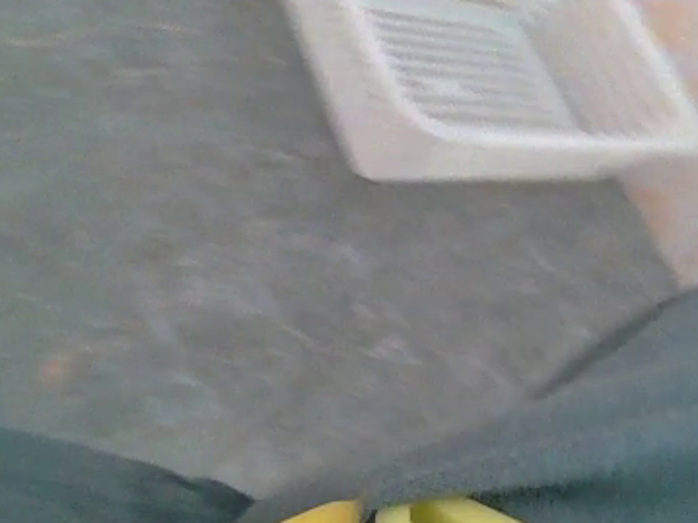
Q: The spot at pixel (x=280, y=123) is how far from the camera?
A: Approximately 55 cm.
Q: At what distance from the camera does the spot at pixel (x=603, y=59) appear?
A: The camera is 70 cm from the spot at pixel (x=603, y=59).
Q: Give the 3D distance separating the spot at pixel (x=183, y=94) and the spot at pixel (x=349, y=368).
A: Close to 21 cm.
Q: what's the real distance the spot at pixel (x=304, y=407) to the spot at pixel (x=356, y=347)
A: It's about 6 cm.
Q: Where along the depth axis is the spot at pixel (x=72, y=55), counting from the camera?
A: The camera is 48 cm from the spot at pixel (x=72, y=55).
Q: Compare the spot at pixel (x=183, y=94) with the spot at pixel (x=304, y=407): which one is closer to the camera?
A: The spot at pixel (x=304, y=407) is closer to the camera.
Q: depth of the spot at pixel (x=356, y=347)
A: Looks like 48 cm.
